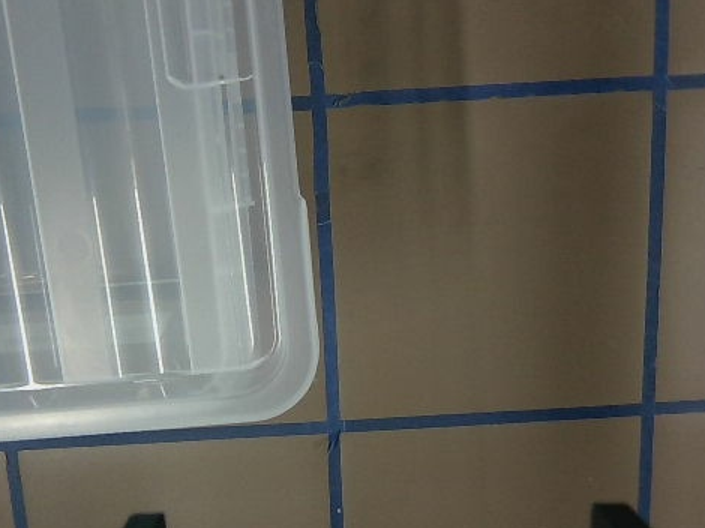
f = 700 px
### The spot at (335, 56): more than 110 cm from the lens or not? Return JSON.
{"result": false}

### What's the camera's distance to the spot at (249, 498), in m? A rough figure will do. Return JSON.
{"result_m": 0.53}

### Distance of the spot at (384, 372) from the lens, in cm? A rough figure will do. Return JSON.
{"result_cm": 52}

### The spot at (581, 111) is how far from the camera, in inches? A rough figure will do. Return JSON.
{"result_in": 19}

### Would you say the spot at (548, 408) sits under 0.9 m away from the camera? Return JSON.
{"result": true}

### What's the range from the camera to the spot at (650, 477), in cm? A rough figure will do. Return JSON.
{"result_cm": 54}

